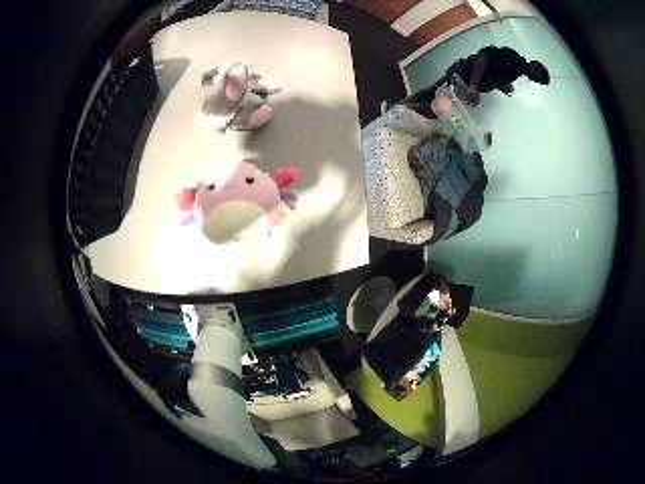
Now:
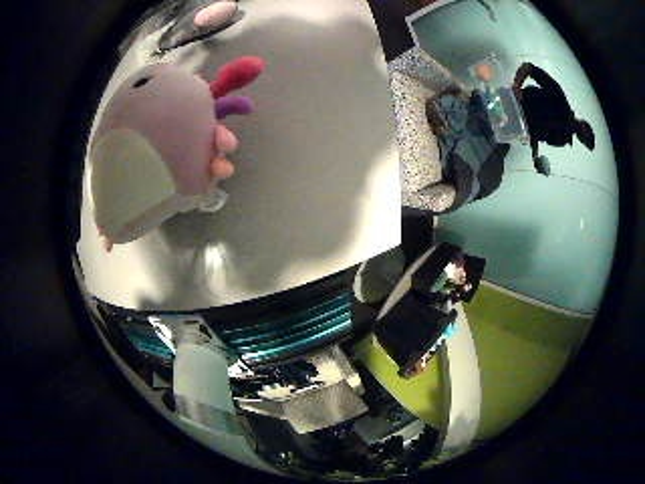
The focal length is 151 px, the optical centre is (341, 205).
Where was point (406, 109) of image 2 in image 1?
[390, 158]
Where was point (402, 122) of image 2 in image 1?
[386, 168]
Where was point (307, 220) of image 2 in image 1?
[312, 242]
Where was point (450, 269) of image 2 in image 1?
[434, 295]
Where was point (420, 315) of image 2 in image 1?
[405, 336]
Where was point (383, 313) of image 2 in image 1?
[372, 336]
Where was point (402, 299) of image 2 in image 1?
[389, 324]
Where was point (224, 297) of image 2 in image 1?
[261, 283]
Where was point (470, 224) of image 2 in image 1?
[459, 255]
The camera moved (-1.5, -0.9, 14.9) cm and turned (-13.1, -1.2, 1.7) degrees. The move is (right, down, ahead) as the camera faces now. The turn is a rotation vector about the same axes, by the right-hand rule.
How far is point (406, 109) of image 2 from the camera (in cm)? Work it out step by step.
Same point in image 1: (390, 158)
Lens distortion: too large to triangulate
Depth ~ 62.9 cm
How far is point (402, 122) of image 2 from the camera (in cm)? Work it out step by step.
Same point in image 1: (386, 168)
Lens distortion: too large to triangulate
Depth ~ 64.8 cm
